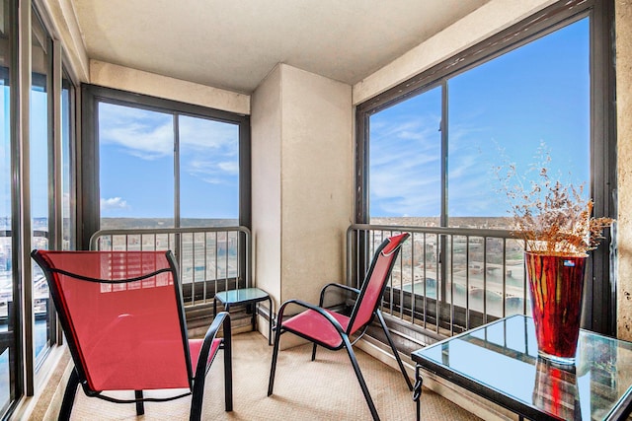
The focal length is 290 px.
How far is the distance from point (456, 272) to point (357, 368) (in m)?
0.99

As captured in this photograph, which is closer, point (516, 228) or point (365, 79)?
point (516, 228)

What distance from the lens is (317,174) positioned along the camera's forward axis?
2695 mm

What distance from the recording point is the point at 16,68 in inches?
48.9

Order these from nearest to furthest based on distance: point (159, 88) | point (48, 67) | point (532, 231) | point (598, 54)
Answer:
point (532, 231) < point (598, 54) < point (48, 67) < point (159, 88)

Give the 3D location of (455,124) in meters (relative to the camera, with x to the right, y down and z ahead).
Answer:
(1.00, -0.62, 2.07)

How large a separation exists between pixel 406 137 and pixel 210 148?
1.97 m

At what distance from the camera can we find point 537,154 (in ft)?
5.33

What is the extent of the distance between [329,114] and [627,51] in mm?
1960

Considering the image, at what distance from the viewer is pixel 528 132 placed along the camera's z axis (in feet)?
5.53

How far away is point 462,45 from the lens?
75.7 inches

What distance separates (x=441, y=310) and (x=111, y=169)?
9.88 feet

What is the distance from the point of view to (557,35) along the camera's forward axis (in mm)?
1569

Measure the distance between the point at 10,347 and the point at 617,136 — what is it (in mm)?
2745

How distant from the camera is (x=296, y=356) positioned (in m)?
2.31

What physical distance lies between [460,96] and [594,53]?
0.73 metres

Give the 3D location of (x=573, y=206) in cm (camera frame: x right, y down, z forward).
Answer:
(94, -1, 105)

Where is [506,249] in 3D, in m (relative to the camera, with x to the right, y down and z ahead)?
(1.11, 0.23, 1.68)

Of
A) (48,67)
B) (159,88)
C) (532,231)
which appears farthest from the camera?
(159,88)

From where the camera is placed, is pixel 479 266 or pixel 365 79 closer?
pixel 479 266

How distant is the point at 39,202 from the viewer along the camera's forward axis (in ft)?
4.95

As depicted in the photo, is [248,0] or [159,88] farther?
[159,88]

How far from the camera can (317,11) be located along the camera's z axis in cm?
186
